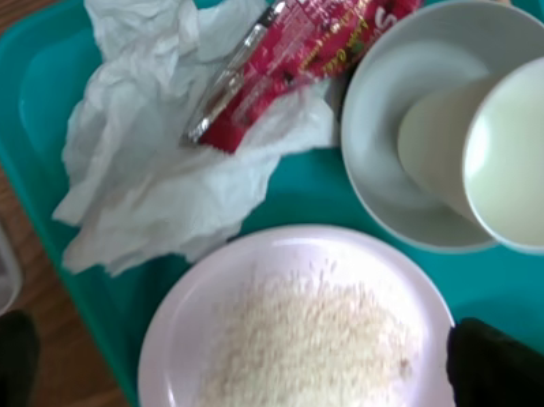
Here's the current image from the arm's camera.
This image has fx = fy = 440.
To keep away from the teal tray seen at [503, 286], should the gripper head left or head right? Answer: Left.
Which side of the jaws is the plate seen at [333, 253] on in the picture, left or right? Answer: Right.
